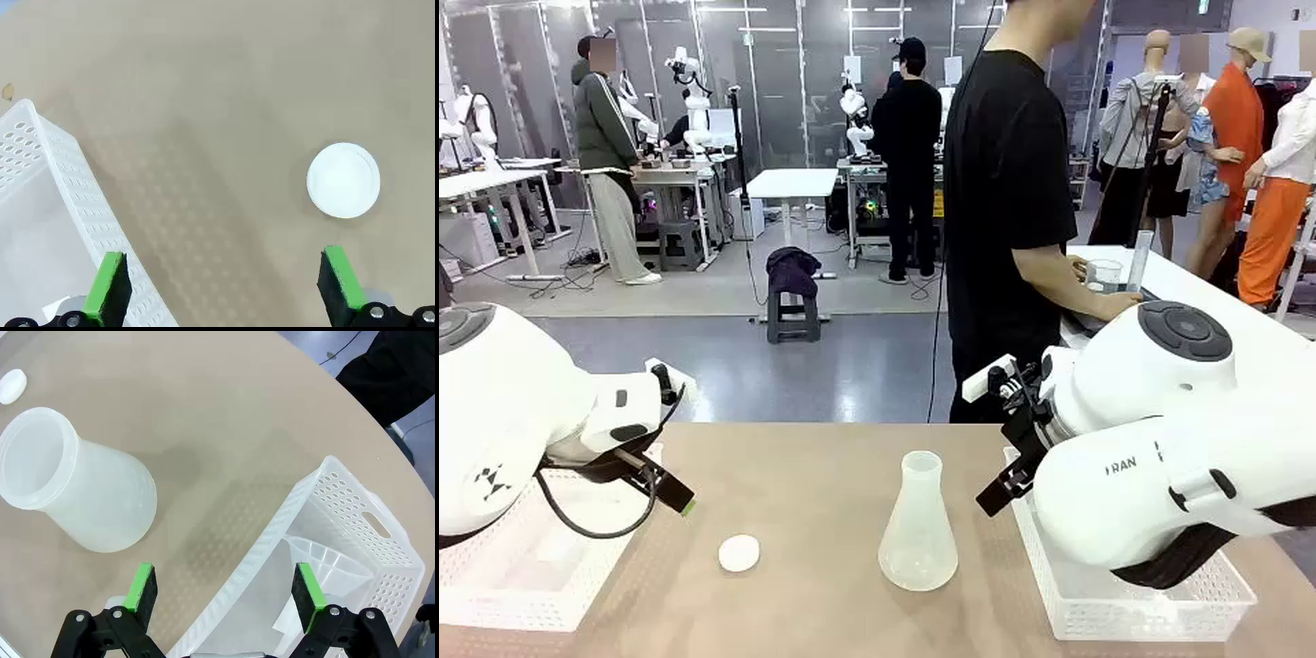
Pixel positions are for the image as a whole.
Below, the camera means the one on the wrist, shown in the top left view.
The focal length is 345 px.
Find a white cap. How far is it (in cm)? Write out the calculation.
Location: (342, 179)
Endpoints: (343, 142), (343, 218)
Size in the image = 218 - 142 = 76 px
Physical size ~ 5.6 cm
Distance = focal length * physical size / size in the image = 345 * 5.6 / 76 = 25.4 cm
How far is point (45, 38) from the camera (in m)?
0.292
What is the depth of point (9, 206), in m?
0.277
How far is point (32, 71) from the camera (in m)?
0.289
